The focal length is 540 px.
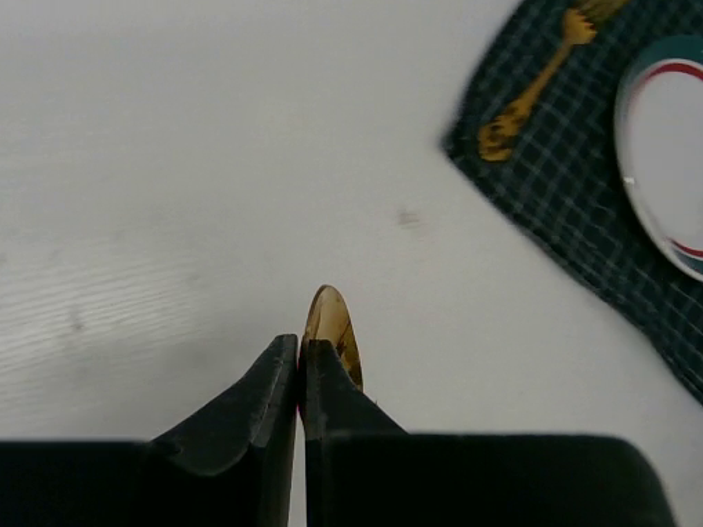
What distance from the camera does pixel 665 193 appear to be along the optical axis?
16.81 inches

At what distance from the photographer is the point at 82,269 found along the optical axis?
0.247 m

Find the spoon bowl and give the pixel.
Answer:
[333,335]

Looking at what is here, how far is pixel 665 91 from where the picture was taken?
0.445 m

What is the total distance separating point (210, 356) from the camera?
26.7 centimetres

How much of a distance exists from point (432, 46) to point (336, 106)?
0.088 metres

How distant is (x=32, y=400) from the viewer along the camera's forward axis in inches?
9.04

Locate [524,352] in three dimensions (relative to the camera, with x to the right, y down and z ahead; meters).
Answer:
(0.111, 0.058, 0.352)

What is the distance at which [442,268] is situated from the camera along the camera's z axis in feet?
1.101

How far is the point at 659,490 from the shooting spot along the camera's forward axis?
0.033 metres

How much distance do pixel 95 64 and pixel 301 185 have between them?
0.120 meters

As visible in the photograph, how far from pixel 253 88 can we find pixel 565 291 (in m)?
0.244

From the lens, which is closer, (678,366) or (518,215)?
(518,215)

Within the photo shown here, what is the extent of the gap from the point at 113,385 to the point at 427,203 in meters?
0.206

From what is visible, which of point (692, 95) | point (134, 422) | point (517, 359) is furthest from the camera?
point (692, 95)

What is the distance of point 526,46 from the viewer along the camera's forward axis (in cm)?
39.2

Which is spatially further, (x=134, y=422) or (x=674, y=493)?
(x=134, y=422)

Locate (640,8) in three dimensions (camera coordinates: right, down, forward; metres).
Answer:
(0.233, -0.206, 0.455)
